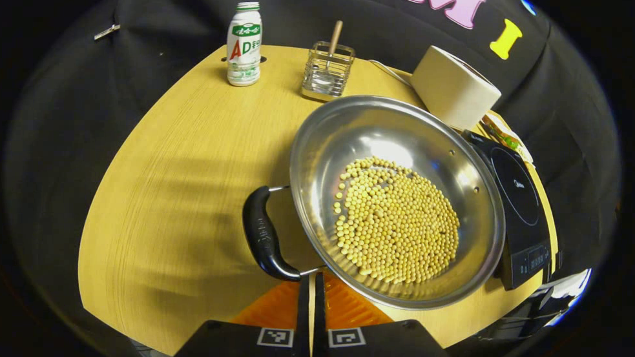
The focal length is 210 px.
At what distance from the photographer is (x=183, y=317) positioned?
0.403ft

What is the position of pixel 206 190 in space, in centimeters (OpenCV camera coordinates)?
(-12.7, 1.6, 21.2)

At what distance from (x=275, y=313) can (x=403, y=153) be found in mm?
285

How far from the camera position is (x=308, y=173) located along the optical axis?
21.0 cm

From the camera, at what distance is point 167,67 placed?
17.64 inches

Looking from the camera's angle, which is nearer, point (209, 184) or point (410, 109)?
point (209, 184)

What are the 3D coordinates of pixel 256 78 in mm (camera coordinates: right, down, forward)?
(-116, -221, 345)

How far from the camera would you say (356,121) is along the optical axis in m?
0.262

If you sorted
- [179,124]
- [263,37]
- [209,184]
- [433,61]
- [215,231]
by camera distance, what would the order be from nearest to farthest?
1. [215,231]
2. [209,184]
3. [179,124]
4. [433,61]
5. [263,37]

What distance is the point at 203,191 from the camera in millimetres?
211

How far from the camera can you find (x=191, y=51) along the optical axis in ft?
1.432

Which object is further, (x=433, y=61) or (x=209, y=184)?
(x=433, y=61)

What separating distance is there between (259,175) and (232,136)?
84 mm

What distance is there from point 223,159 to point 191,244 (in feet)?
0.416

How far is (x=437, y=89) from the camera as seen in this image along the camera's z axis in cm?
39.1

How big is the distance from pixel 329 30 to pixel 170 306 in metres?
0.783

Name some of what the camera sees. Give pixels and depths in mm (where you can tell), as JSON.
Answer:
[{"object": "wire holder", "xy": [325, 71]}, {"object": "black induction cooktop", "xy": [515, 197]}, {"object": "steel pot", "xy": [312, 157], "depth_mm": 220}, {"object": "white milk bottle", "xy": [243, 44], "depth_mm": 261}]

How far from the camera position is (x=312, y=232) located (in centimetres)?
14.2
